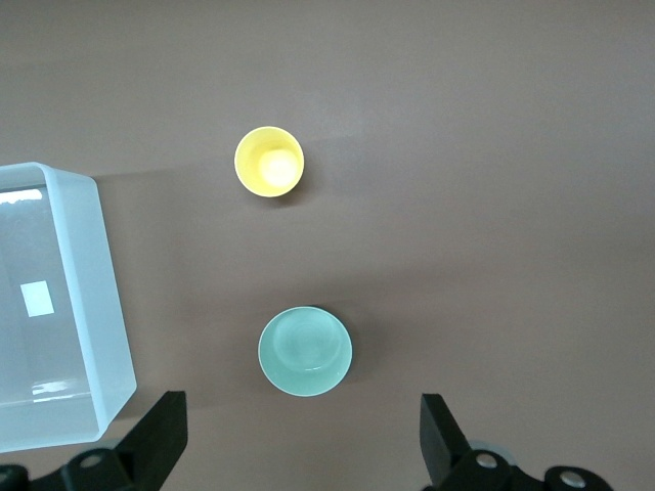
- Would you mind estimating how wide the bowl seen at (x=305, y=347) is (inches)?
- Roughly 5 in.
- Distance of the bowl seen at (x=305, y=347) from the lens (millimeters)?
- Roughly 548 mm.
